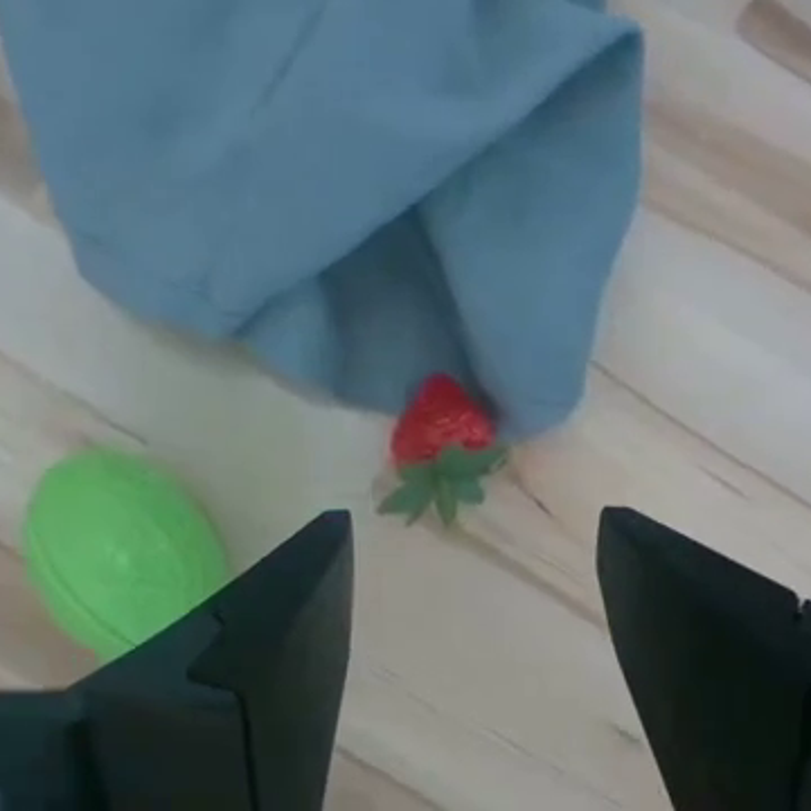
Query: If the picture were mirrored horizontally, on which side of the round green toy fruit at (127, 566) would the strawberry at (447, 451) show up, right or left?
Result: left
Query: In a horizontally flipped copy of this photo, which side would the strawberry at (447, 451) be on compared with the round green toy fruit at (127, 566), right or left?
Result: left
